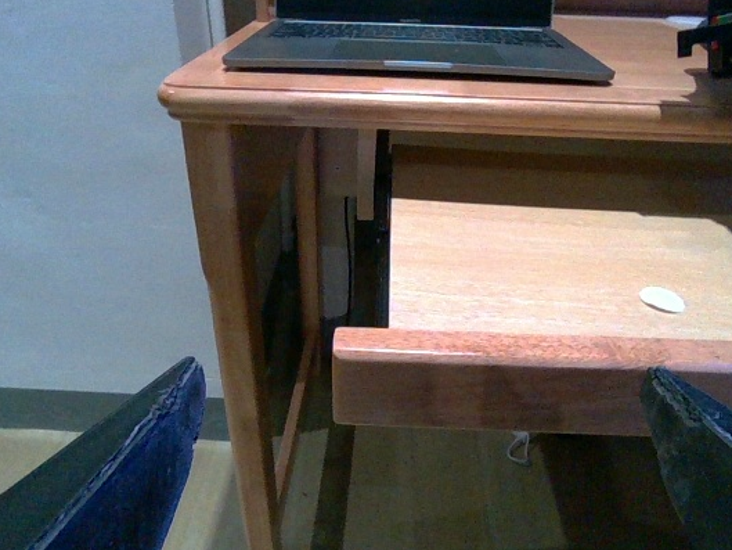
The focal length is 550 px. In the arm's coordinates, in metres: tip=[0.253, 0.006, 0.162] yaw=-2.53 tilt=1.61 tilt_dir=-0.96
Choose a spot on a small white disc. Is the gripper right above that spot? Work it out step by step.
Small white disc: pixel (660, 297)
Where the gripper would land: below the picture
Error right in the picture ≈ 0.159 m
Error up in the picture ≈ 0.192 m
Picture right, in the arm's axes = (cos(yaw), sin(yaw)) = (cos(-2.53), sin(-2.53)) = (-0.819, -0.574)
Picture up, in the arm's axes = (-sin(yaw), cos(yaw)) = (0.574, -0.819)
Move = error right × picture right + error up × picture up = 0.159 × (-0.819, -0.574) + 0.192 × (0.574, -0.819) = (-0.020, -0.249) m
Target = tip + move = (0.253, 0.006) + (-0.020, -0.249) = (0.233, -0.243) m
Distance to move = √((-0.020)² + (-0.249)²) = 0.250 m
Lined up (within 0.02 m)? 0.250 ≥ 0.02, so no
